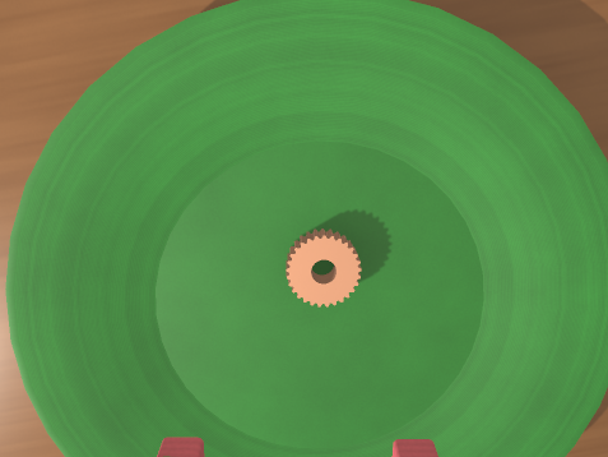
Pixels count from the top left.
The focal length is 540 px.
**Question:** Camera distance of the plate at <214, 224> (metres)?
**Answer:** approximately 0.214 m

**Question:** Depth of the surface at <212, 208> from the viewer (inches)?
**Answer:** approximately 8.4 in

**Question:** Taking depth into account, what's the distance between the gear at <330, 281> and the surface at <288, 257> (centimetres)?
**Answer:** approximately 1.9 cm

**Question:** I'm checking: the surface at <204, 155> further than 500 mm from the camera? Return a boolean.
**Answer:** false

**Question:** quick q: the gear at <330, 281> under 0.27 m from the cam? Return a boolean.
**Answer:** true

